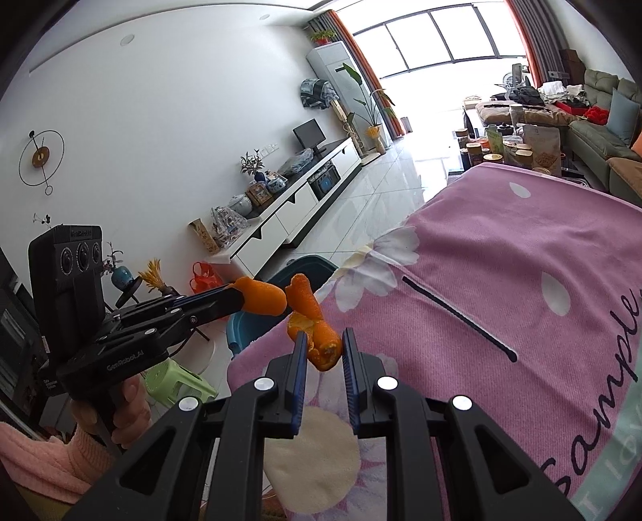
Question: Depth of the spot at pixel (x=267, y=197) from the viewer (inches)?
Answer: Relative to the camera, the spot at pixel (x=267, y=197) sits at a depth of 72.2in.

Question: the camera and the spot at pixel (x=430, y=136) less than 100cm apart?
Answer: Nope.

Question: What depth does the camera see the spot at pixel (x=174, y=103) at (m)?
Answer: The z-distance from the camera to the spot at pixel (x=174, y=103) is 1.292m.

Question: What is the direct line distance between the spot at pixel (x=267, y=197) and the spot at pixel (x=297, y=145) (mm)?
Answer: distance from the spot at pixel (x=267, y=197) to the spot at pixel (x=297, y=145) is roughly 905mm

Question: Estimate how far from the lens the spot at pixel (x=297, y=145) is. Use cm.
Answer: Measured from the camera, the spot at pixel (x=297, y=145) is 230.6cm away.

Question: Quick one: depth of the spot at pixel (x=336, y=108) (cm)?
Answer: The spot at pixel (x=336, y=108) lies at roughly 242.2cm from the camera.

